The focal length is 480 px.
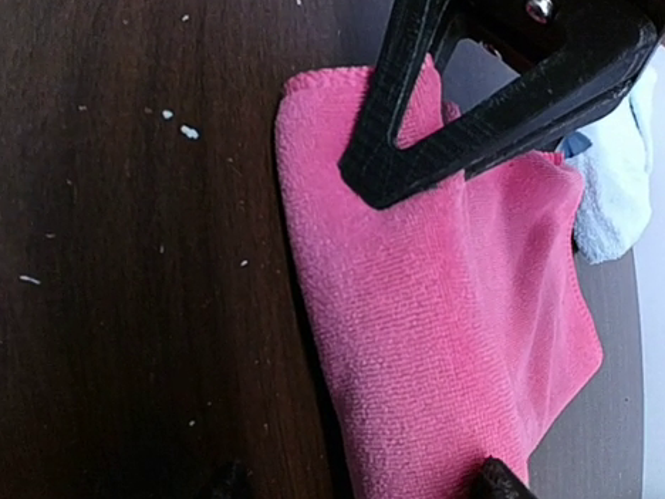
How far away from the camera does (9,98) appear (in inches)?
3.14

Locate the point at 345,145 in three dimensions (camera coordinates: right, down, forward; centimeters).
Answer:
(0.3, -2.6, 12.1)

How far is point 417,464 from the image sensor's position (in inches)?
4.13

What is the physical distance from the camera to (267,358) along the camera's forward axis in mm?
121

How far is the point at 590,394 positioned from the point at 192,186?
33.6 cm

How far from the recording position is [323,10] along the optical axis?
15.1 centimetres

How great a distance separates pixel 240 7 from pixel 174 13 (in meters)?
0.024

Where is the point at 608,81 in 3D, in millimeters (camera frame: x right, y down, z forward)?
(61, -37, 90)

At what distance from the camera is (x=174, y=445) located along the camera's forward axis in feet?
0.324

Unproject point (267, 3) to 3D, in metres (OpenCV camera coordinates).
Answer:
(-0.020, -0.075, 0.133)

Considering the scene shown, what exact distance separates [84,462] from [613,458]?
1.492 ft

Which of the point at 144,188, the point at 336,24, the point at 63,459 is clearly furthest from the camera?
the point at 336,24

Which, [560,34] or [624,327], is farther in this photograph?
[624,327]

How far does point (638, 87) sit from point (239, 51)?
1.507ft

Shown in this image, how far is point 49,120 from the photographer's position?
8.6 cm

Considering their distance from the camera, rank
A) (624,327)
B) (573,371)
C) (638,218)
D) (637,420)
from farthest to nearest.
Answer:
(637,420), (624,327), (638,218), (573,371)

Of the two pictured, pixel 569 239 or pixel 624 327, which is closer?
pixel 569 239

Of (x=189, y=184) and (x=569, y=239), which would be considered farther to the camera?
(x=569, y=239)

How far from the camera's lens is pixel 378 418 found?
0.360 feet

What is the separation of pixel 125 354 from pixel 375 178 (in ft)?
0.232

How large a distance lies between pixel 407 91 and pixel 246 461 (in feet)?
0.325

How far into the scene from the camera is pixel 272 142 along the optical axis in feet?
0.427

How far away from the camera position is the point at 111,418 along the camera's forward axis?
0.089 metres
